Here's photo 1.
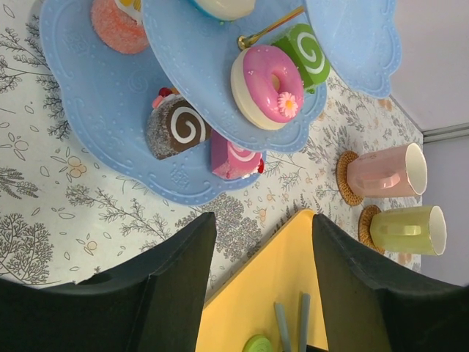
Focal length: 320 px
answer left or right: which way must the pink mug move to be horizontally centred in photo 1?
left
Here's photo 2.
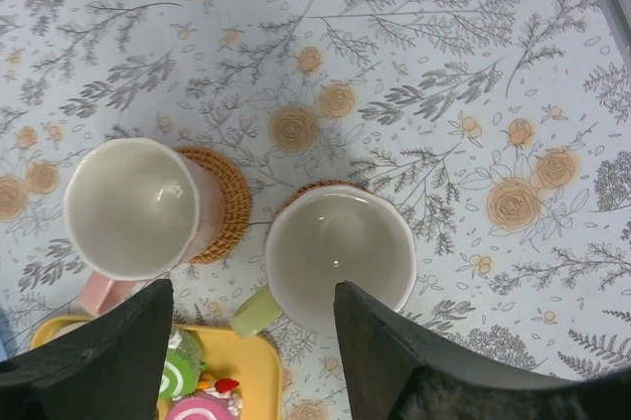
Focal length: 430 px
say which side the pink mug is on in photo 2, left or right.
left
